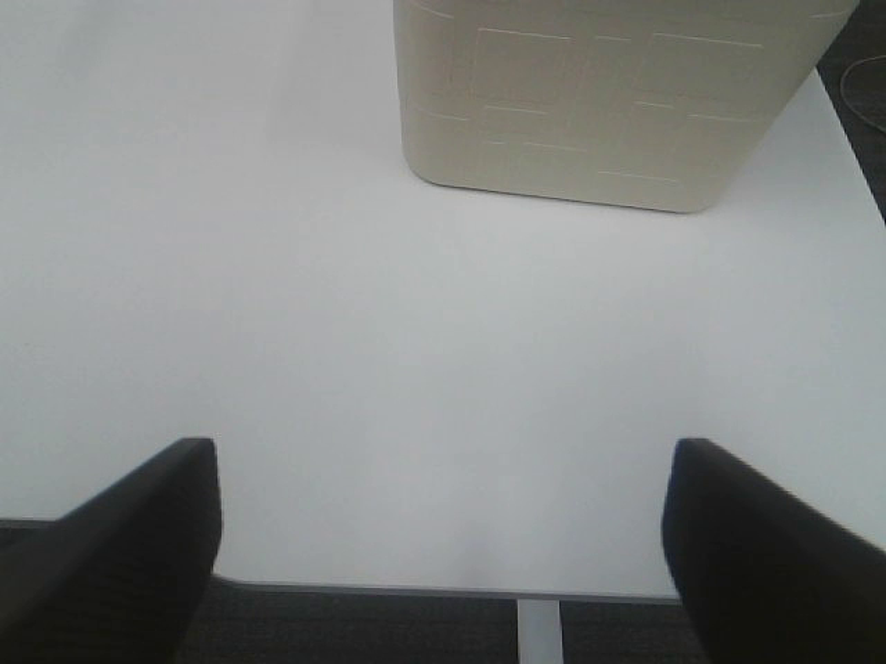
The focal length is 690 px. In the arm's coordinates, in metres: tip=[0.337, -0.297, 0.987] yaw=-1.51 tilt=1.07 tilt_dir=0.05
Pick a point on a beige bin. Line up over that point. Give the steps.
Beige bin: at (609, 97)
Spot straight below the gripper: below the image
Gap right in the image ≈ 0.099 m
Gap up in the image ≈ 0.279 m
Image right, in the arm's axes = (cos(yaw), sin(yaw)) = (cos(-1.51), sin(-1.51)) = (0.061, -0.998)
Image up, in the arm's axes = (-sin(yaw), cos(yaw)) = (0.998, 0.061)
Move = gap right × image right + gap up × image up = 0.099 × (0.061, -0.998) + 0.279 × (0.998, 0.061) = (0.284, -0.082) m
New position = tip + move = (0.337, -0.297) + (0.284, -0.082) = (0.621, -0.379) m
Length of the move = √(0.284² + (-0.082)²) = 0.296 m
Lined up before moving (within 0.02 m)? 0.296 ≥ 0.02, so no
